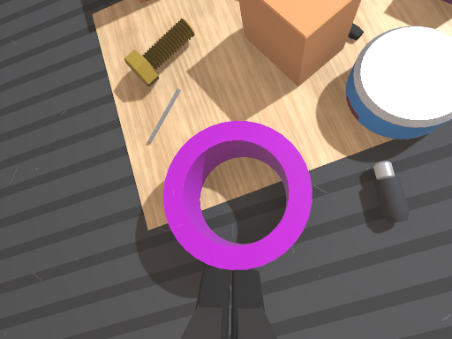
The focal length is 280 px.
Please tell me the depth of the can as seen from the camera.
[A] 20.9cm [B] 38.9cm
[A]
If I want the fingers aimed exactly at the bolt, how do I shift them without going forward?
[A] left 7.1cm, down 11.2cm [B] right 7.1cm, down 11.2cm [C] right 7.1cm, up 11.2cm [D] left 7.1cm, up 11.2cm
[D]
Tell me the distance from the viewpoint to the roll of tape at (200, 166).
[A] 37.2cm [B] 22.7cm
[B]
